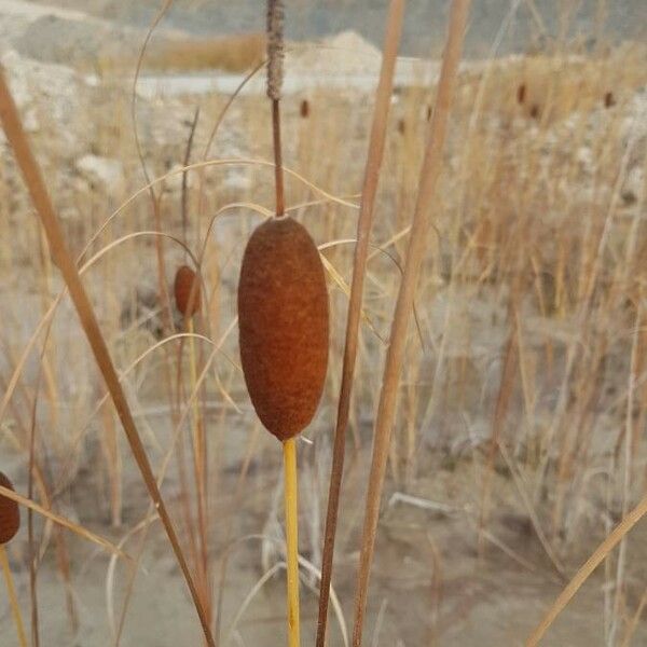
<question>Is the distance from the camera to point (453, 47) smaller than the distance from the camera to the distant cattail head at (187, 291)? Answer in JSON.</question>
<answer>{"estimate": true}</answer>
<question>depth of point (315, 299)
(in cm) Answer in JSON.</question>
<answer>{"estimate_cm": 71.0}</answer>
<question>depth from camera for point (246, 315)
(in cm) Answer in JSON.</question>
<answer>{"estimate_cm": 70.6}</answer>
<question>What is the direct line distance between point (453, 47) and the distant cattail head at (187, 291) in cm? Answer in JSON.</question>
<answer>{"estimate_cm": 65.0}</answer>
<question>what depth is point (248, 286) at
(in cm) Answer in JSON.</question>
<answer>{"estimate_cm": 70.2}</answer>
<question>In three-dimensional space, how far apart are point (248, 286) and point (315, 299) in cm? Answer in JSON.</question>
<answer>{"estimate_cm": 4.1}</answer>
